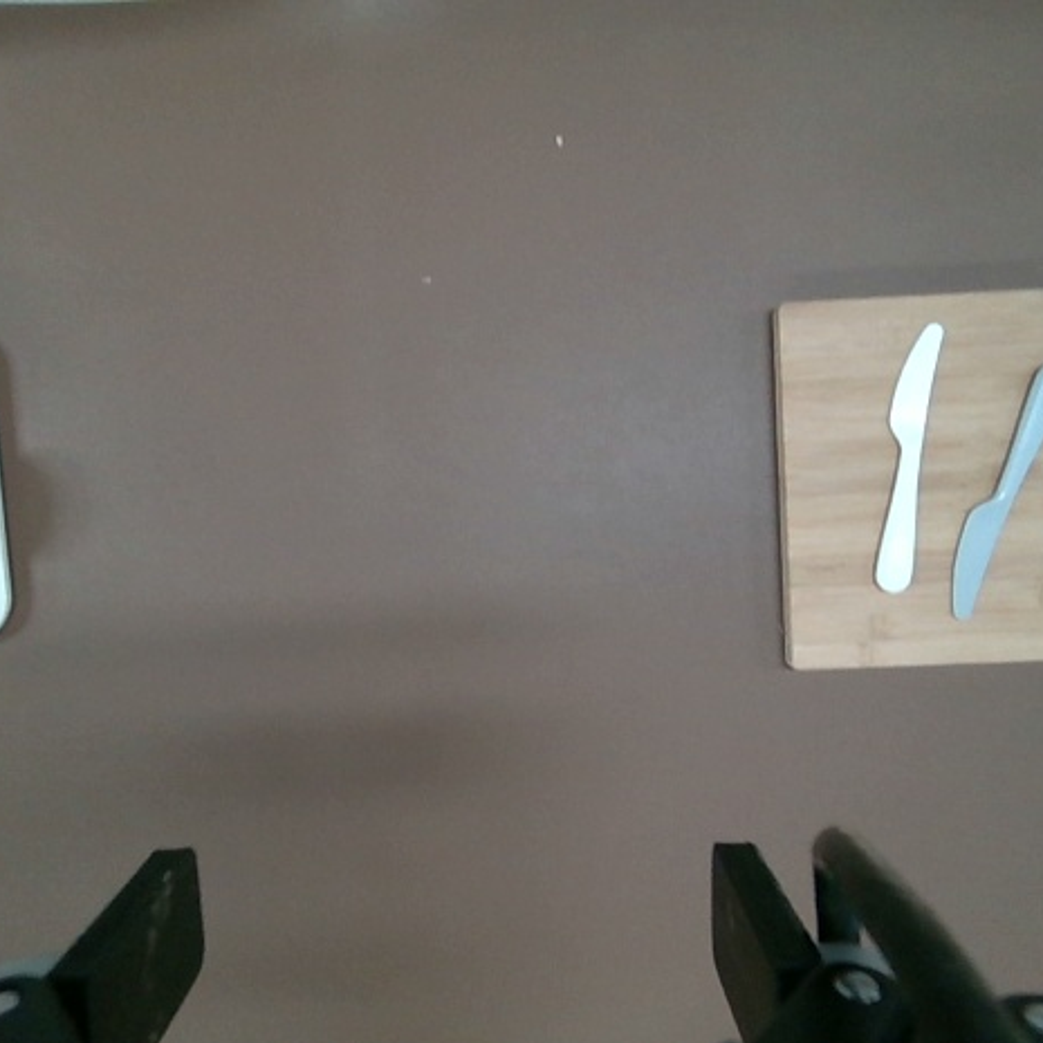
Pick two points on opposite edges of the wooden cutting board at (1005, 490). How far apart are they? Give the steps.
True size: about 23.8 cm
Opposite edges: (998, 292), (1012, 659)
Apparent size = sqrt((1012 - 998)^2 + (659 - 292)^2) = 367 px
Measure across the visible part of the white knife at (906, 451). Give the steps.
True size: about 16.9 cm
Opposite edges: (888, 590), (922, 330)
Apparent size = sqrt((922 - 888)^2 + (590 - 330)^2) = 262 px
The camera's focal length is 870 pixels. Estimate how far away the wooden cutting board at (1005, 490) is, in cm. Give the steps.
Distance from the camera = focal length * true size / apparent size = 870 * 23.8 / 367 = 56.4 cm
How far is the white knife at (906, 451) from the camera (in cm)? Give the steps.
Distance from the camera = focal length * true size / apparent size = 870 * 16.9 / 262 = 56.1 cm
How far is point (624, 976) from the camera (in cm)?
58.6
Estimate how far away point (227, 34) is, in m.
0.581
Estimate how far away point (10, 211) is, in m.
0.590
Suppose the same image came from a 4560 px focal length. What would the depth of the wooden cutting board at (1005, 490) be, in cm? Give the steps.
Distance from the camera = focal length * true size / apparent size = 4560 * 23.8 / 367 = 295.7 cm
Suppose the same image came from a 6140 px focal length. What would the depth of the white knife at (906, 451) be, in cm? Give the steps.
Distance from the camera = focal length * true size / apparent size = 6140 * 16.9 / 262 = 396.1 cm
